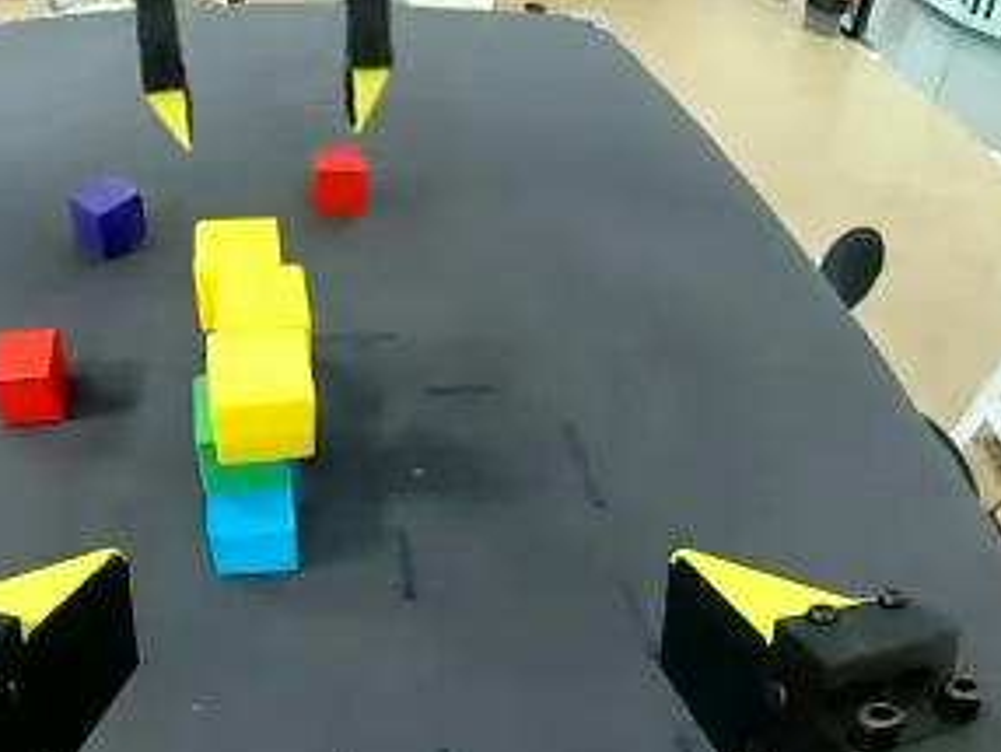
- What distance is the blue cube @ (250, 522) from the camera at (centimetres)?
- 24.0 centimetres.
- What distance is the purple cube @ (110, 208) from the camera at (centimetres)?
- 36.7 centimetres.
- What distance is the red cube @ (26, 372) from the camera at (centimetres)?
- 27.5 centimetres.
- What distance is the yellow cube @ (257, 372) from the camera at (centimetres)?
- 21.3 centimetres.
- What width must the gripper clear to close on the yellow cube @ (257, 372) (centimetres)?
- 2.9 centimetres.
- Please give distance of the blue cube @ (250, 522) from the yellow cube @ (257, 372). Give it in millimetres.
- 62 millimetres.
